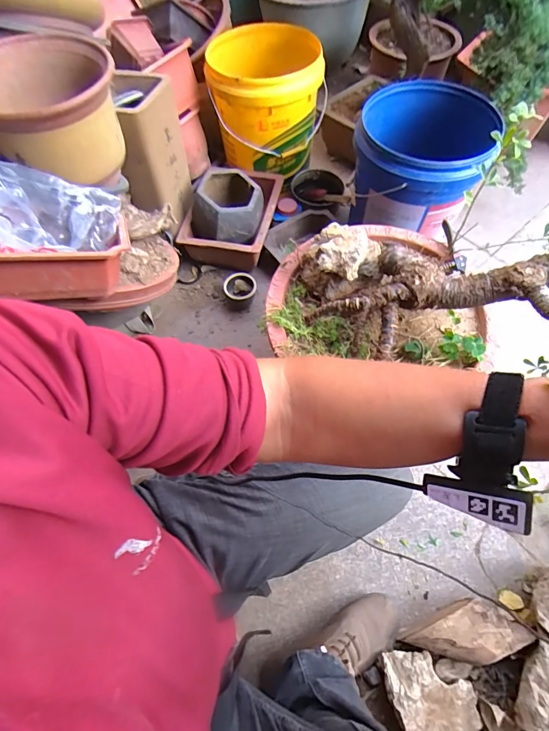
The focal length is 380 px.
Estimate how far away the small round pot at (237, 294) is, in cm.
106.7
